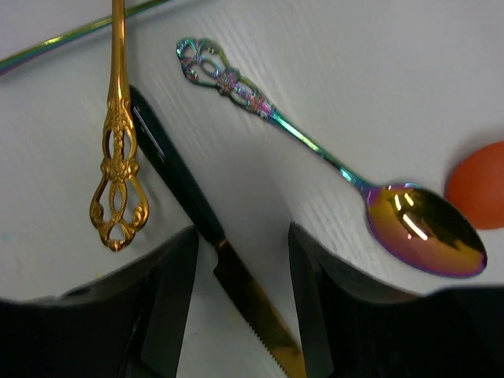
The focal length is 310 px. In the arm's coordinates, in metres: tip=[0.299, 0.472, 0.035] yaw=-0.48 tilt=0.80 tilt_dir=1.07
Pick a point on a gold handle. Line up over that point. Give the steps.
Gold handle: at (118, 157)
Where the gripper would land: (242, 230)
Offset right in the picture ~ -0.051 m
Offset up in the picture ~ 0.035 m
Picture right, in the arm's axes = (cos(yaw), sin(yaw)) = (cos(-0.48), sin(-0.48)) = (0.887, -0.462)
Picture up, in the arm's axes = (-sin(yaw), cos(yaw)) = (0.462, 0.887)
Move = offset right * picture right + offset up * picture up = -0.051 * (0.887, -0.462) + 0.035 * (0.462, 0.887) = (-0.029, 0.055) m
New position = tip + move = (0.299, 0.472) + (-0.029, 0.055) = (0.270, 0.527) m
Distance to move = sqrt((-0.029)**2 + 0.055**2) = 0.062 m
Lined up before moving (within 0.02 m)? 0.062 >= 0.02, so no
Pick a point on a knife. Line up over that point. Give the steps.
Knife: at (189, 197)
Where the gripper would land: (242, 230)
Offset right in the picture ~ -0.024 m
Offset up in the picture ~ 0.017 m
Picture right, in the arm's axes = (cos(yaw), sin(yaw)) = (cos(-0.48), sin(-0.48)) = (0.887, -0.462)
Picture up, in the arm's axes = (-sin(yaw), cos(yaw)) = (0.462, 0.887)
Move = offset right * picture right + offset up * picture up = -0.024 * (0.887, -0.462) + 0.017 * (0.462, 0.887) = (-0.013, 0.026) m
New position = tip + move = (0.299, 0.472) + (-0.013, 0.026) = (0.286, 0.498) m
Distance to move = sqrt((-0.013)**2 + 0.026**2) = 0.029 m
Lined up before moving (within 0.02 m)? 0.029 >= 0.02, so no
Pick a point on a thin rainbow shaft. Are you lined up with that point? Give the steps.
Thin rainbow shaft: at (71, 35)
Where the gripper would land: (242, 230)
Offset right in the picture ~ -0.075 m
Offset up in the picture ~ 0.090 m
Picture right, in the arm's axes = (cos(yaw), sin(yaw)) = (cos(-0.48), sin(-0.48)) = (0.887, -0.462)
Picture up, in the arm's axes = (-sin(yaw), cos(yaw)) = (0.462, 0.887)
Move = offset right * picture right + offset up * picture up = -0.075 * (0.887, -0.462) + 0.090 * (0.462, 0.887) = (-0.025, 0.114) m
New position = tip + move = (0.299, 0.472) + (-0.025, 0.114) = (0.274, 0.586) m
Distance to move = sqrt((-0.025)**2 + 0.114**2) = 0.117 m
Lined up (within 0.02 m)? 0.117 >= 0.02, so no
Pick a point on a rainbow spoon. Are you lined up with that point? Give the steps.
Rainbow spoon: at (358, 185)
Where the gripper would land: (242, 230)
Offset right in the picture ~ 0.056 m
Offset up in the picture ~ 0.021 m
Picture right, in the arm's axes = (cos(yaw), sin(yaw)) = (cos(-0.48), sin(-0.48)) = (0.887, -0.462)
Picture up, in the arm's axes = (-sin(yaw), cos(yaw)) = (0.462, 0.887)
Move = offset right * picture right + offset up * picture up = 0.056 * (0.887, -0.462) + 0.021 * (0.462, 0.887) = (0.059, -0.007) m
New position = tip + move = (0.299, 0.472) + (0.059, -0.007) = (0.358, 0.465) m
Distance to move = sqrt(0.059**2 + (-0.007)**2) = 0.059 m
Lined up (within 0.02 m)? 0.059 >= 0.02, so no
